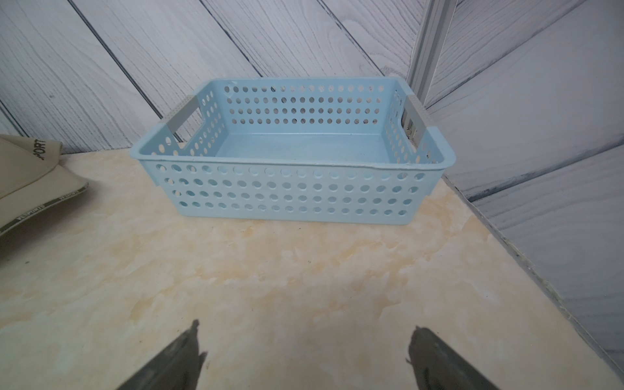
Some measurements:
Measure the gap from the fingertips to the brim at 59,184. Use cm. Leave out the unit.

33.7

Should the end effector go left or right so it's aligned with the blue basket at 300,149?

left

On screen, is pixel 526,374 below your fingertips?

yes

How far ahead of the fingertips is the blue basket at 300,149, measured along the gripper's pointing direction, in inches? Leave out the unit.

10.7

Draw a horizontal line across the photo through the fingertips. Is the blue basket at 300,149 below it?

no

